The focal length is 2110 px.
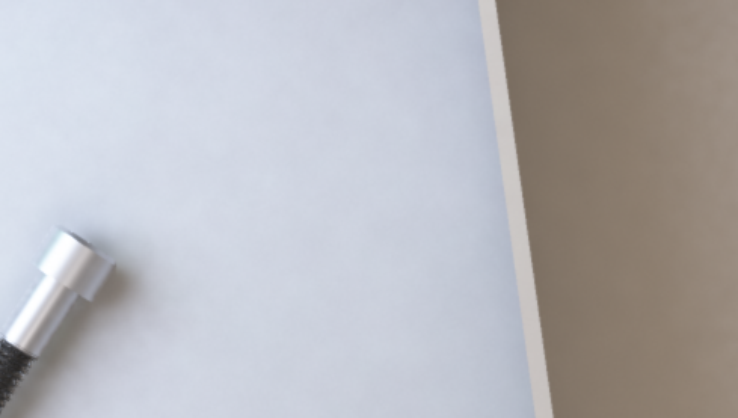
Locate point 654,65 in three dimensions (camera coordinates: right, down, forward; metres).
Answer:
(0.058, -0.029, 0.430)

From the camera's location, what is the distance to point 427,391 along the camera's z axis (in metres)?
0.428

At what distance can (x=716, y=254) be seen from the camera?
42.3 cm

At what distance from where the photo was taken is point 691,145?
0.426m

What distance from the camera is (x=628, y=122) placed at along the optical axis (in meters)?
0.428

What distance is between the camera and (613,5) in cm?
43.3

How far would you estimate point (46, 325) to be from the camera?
0.426 m

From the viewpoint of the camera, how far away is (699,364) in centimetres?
41.9

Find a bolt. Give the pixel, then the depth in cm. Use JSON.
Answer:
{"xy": [29, 329], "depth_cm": 42.5}

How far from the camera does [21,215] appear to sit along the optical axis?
442 mm
